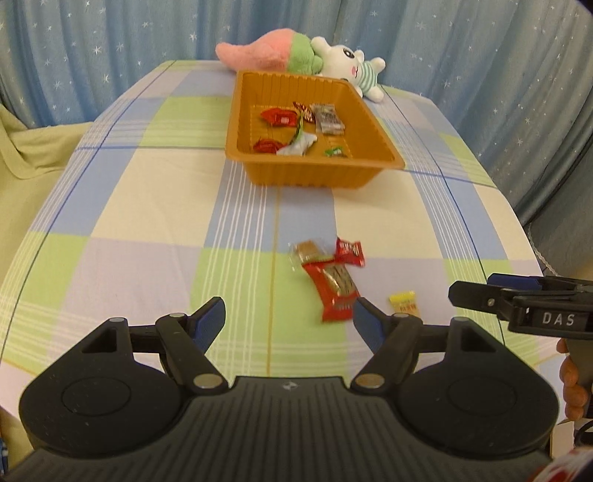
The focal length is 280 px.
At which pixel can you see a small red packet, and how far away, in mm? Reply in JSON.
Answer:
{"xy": [348, 253], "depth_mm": 286}

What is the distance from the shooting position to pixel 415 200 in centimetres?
38.3

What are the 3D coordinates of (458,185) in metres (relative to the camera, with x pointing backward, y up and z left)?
(-0.427, 0.088, -0.304)

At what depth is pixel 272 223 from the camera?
1.045 ft

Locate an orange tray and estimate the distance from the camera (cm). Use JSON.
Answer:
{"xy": [308, 174], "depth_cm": 33.0}

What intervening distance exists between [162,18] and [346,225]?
2.574 feet

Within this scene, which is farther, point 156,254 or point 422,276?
point 422,276

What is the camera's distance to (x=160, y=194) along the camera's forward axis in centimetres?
32.2

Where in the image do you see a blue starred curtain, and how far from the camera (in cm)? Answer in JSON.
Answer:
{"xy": [111, 45], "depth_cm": 57.8}

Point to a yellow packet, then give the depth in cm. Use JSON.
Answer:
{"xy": [404, 302], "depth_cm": 26.7}

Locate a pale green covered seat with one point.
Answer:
[30,145]

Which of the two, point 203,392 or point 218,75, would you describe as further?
point 218,75

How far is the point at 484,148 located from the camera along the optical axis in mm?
811

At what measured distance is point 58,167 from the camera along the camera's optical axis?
2.503ft

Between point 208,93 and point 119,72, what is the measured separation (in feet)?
1.651

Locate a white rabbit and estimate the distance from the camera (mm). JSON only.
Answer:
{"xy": [352, 67], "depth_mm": 504}

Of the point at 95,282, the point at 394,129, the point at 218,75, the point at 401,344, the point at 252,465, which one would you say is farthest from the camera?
the point at 218,75

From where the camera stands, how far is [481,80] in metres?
0.690

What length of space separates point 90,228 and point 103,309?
0.367ft

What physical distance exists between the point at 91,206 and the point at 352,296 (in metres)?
0.334

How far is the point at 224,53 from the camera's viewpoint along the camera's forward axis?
53.2cm

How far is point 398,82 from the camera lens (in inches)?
27.96

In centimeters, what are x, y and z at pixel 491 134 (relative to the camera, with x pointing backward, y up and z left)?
(-76.2, 36.5, -73.6)
